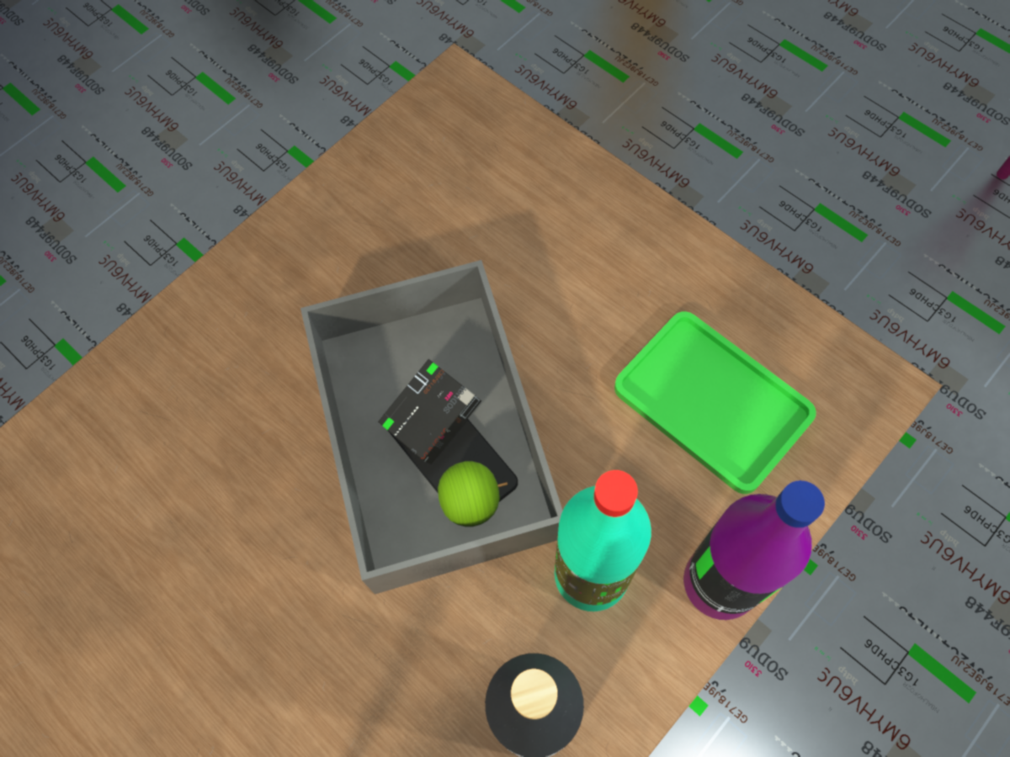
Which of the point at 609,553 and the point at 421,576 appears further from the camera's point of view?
the point at 421,576

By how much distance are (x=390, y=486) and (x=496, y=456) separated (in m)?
0.12

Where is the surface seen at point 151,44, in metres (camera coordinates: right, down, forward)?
(-0.933, -0.880, 2.386)

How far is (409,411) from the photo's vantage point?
3.095ft

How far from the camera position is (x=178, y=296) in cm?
105.8

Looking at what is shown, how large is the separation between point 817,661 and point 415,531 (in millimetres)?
1117

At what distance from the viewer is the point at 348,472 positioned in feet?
3.03

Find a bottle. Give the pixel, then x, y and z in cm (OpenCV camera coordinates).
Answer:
(534, 705), at (1.9, 21.2, 58.6)

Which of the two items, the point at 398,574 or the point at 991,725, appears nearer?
the point at 398,574

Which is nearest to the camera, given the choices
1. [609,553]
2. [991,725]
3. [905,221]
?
[609,553]

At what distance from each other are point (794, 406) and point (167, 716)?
0.71 metres

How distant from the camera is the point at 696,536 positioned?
92.9 cm

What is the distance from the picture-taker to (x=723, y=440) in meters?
0.96

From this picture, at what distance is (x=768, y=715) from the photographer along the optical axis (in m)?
1.69

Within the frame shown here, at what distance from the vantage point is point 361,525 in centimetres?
91.2

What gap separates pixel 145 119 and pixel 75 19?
0.41 metres

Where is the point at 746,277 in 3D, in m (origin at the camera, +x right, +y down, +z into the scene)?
(0.279, -0.117, 1.046)

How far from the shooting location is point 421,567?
0.87 meters
